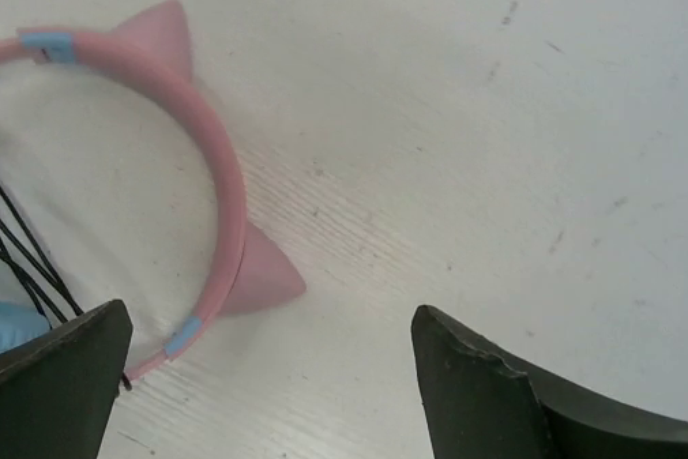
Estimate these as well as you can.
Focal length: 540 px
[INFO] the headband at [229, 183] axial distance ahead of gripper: 13 cm
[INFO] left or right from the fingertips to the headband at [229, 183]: left
